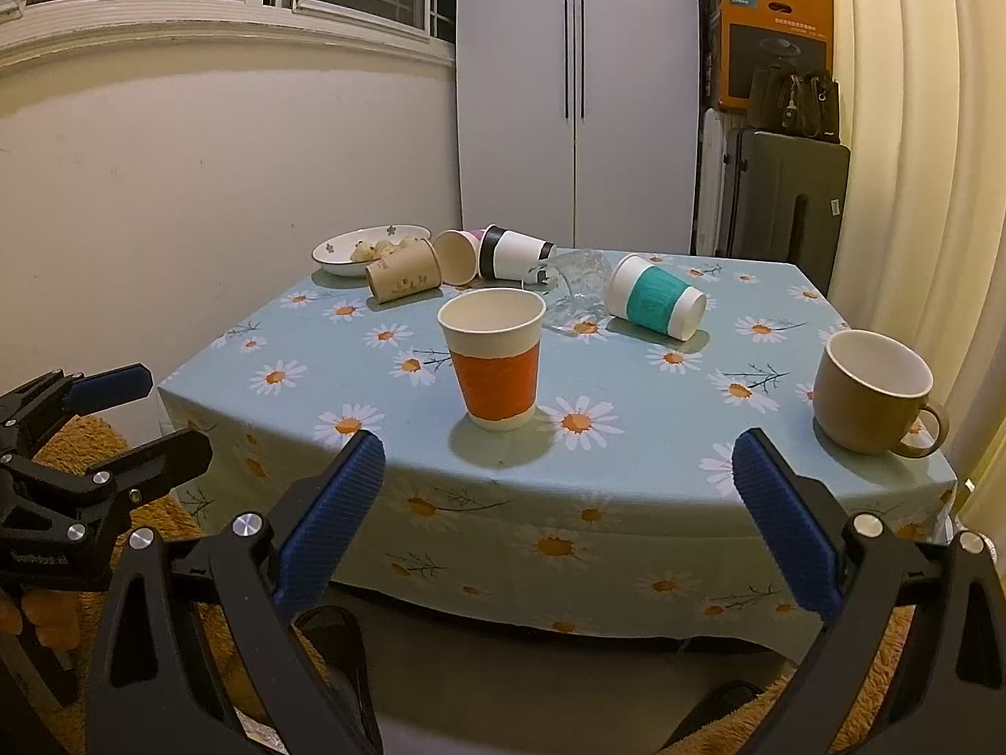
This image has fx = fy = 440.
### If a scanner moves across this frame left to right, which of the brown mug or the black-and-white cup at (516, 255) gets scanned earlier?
the black-and-white cup

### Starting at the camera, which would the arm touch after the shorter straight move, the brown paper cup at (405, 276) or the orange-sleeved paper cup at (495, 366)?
the orange-sleeved paper cup

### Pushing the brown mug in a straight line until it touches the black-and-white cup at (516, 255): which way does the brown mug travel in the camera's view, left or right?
left

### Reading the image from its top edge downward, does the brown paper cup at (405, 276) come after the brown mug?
no

